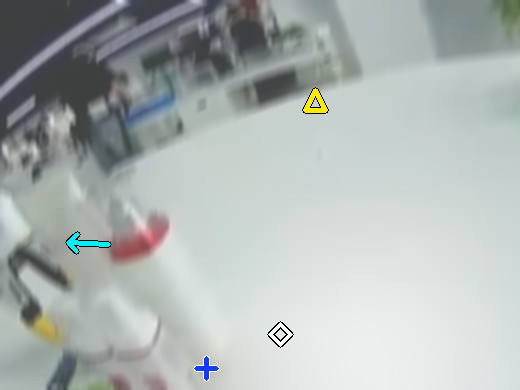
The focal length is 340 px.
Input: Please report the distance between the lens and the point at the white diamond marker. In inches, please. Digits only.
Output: 9.9
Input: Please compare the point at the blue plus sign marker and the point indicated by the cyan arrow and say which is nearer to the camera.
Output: point indicated by the cyan arrow
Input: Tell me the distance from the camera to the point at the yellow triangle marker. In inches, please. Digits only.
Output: 36.9
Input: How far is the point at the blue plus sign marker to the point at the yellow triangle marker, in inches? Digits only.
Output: 33.0
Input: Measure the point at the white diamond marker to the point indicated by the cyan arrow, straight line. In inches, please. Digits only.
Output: 6.9
